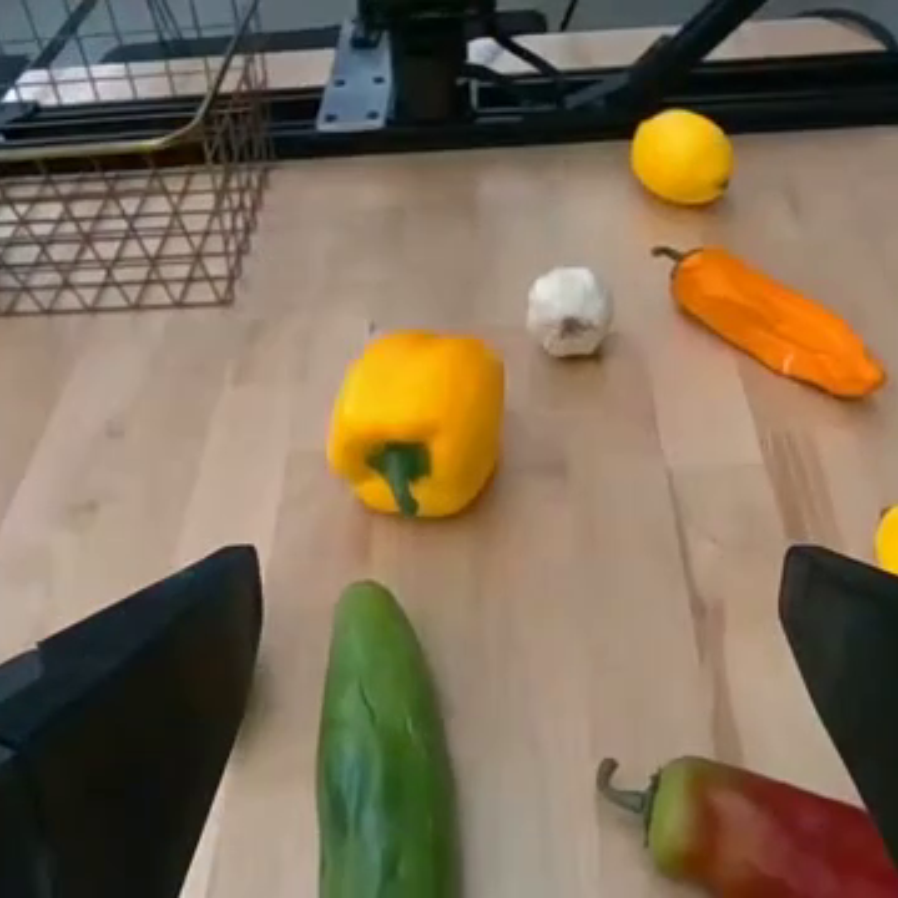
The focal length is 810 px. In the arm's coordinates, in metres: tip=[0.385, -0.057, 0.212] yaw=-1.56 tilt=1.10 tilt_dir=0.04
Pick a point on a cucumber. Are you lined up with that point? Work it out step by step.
Cucumber: pixel (385, 784)
Spot straight below the gripper: below the picture
Error right in the picture ≈ -0.043 m
Error up in the picture ≈ 0.041 m
Picture right, in the arm's axes = (cos(yaw), sin(yaw)) = (cos(-1.56), sin(-1.56)) = (0.011, -1.000)
Picture up, in the arm's axes = (-sin(yaw), cos(yaw)) = (1.000, 0.011)
Move = error right × picture right + error up × picture up = -0.043 × (0.011, -1.000) + 0.041 × (1.000, 0.011) = (0.041, 0.043) m
Target = tip + move = (0.385, -0.057) + (0.041, 0.043) = (0.426, -0.014) m
Distance to move = √(0.041² + 0.043²) = 0.059 m
Lined up (within 0.02 m)? 0.059 ≥ 0.02, so no
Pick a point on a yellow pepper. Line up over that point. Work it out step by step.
Yellow pepper: pixel (420, 410)
Spot straight below the gripper: below the picture
Error right in the picture ≈ -0.032 m
Error up in the picture ≈ 0.182 m
Picture right, in the arm's axes = (cos(yaw), sin(yaw)) = (cos(-1.56), sin(-1.56)) = (0.011, -1.000)
Picture up, in the arm's axes = (-sin(yaw), cos(yaw)) = (1.000, 0.011)
Move = error right × picture right + error up × picture up = -0.032 × (0.011, -1.000) + 0.182 × (1.000, 0.011) = (0.182, 0.034) m
Target = tip + move = (0.385, -0.057) + (0.182, 0.034) = (0.567, -0.023) m
Distance to move = √(0.182² + 0.034²) = 0.185 m
Lined up before moving (within 0.02 m)? 0.185 ≥ 0.02, so no
